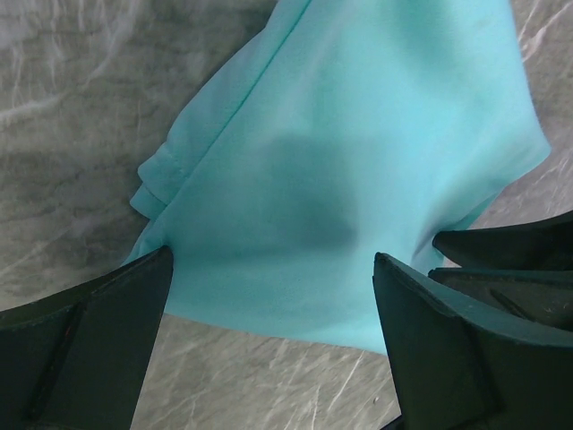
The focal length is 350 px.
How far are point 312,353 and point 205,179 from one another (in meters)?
0.178

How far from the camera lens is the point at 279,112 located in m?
0.138

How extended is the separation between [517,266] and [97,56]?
0.916 feet

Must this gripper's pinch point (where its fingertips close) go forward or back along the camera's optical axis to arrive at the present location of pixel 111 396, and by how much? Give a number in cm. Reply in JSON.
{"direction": "back", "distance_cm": 5.0}

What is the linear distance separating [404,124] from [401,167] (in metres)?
0.023

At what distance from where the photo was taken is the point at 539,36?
263 millimetres

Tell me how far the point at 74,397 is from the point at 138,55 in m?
0.106

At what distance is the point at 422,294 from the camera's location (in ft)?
0.318

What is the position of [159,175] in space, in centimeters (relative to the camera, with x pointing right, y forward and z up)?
(-4.9, 13.6, 1.6)

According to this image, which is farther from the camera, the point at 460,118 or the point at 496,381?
the point at 460,118

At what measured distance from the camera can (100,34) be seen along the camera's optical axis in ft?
0.368

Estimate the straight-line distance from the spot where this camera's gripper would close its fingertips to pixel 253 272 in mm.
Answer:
21

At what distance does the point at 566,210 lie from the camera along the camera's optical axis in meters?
0.491

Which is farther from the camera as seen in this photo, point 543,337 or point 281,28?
point 281,28

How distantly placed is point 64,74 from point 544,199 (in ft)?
1.619

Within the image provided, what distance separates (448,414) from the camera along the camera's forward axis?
81 mm

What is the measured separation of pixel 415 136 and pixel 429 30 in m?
0.050

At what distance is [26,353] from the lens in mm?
67

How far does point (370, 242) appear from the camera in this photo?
0.635 feet

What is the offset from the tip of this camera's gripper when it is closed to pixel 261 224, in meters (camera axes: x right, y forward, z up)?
(-0.005, 0.009, 0.014)

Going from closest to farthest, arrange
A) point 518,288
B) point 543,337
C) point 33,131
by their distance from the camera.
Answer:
point 543,337, point 33,131, point 518,288

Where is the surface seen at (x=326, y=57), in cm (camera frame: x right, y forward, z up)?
(1.6, 13.6, 6.2)

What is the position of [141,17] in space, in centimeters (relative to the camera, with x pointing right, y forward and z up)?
(-4.8, 11.6, 6.7)

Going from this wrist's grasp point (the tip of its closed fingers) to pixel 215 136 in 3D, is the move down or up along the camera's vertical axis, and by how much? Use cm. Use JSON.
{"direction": "up", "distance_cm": 4.8}

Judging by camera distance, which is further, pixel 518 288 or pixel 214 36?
pixel 518 288

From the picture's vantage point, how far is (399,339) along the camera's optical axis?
115 mm

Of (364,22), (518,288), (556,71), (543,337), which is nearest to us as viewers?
(543,337)
